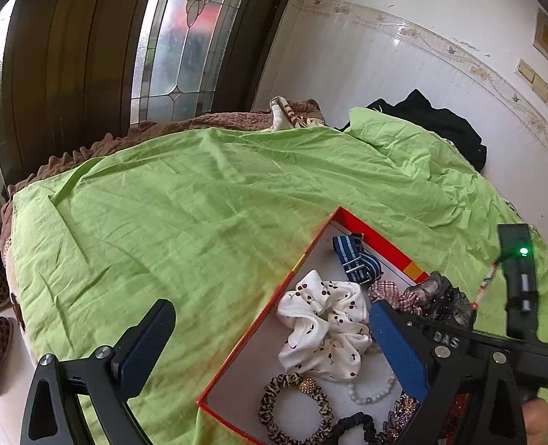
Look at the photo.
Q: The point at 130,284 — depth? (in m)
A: 0.158 metres
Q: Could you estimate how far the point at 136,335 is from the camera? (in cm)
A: 7.0 centimetres
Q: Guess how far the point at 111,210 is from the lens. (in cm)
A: 20.4 centimetres
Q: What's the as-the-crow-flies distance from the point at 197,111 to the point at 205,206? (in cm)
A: 75.9 centimetres
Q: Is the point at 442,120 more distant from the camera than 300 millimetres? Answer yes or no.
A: yes
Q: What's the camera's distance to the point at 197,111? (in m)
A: 0.826 metres
